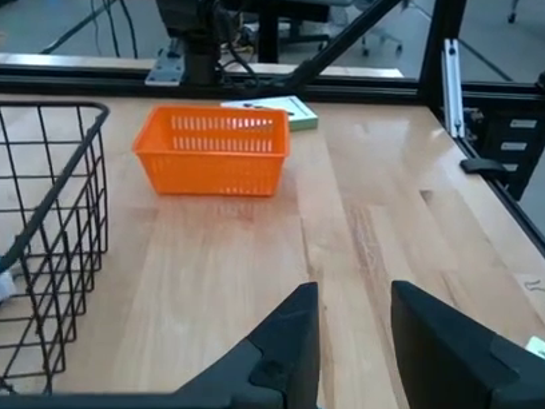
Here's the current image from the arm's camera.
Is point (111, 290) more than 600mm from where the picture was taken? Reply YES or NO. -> NO
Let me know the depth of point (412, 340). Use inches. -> Approx. 3in
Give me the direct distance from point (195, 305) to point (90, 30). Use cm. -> Approx. 392cm
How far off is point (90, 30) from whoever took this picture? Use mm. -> Approx. 3682mm
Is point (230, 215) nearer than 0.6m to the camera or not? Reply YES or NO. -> YES
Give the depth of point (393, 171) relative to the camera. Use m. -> Approx. 0.51m
